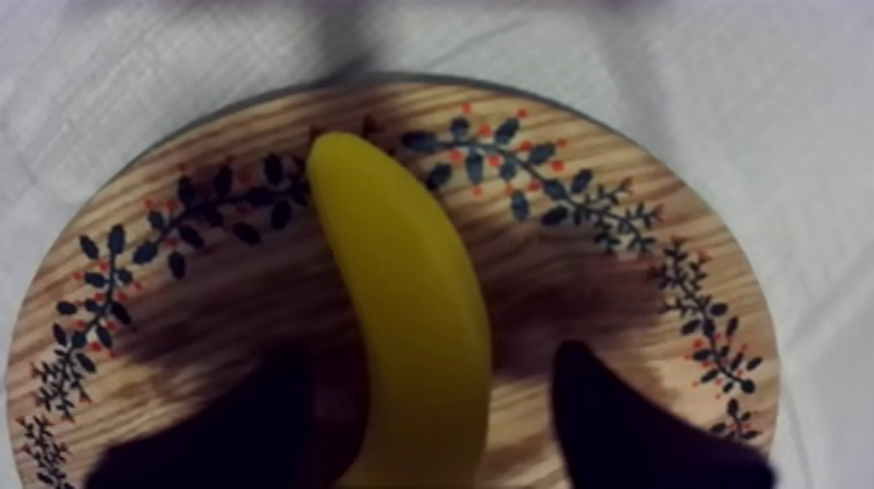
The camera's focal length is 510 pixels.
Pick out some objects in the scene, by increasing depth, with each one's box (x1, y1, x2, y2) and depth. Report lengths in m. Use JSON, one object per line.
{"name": "yellow banana", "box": [307, 133, 490, 488], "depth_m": 0.101}
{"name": "round wooden plate", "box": [7, 78, 779, 488], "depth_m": 0.121}

